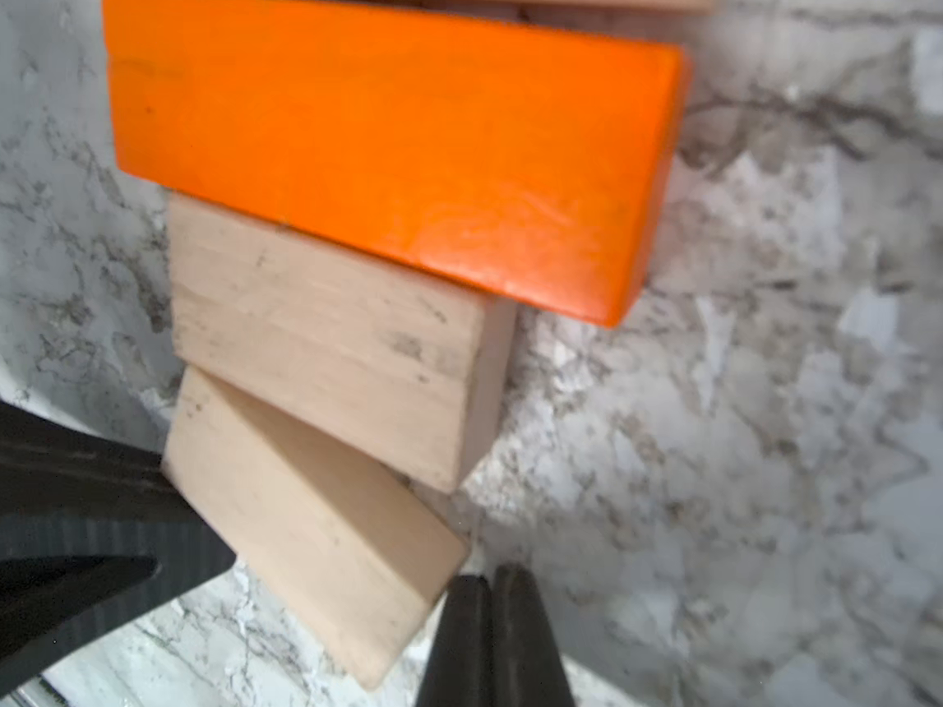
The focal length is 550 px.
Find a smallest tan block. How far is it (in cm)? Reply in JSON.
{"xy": [316, 548], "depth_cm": 9.3}
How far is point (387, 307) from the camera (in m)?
0.076
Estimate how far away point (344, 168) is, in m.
0.074
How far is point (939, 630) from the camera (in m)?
0.068
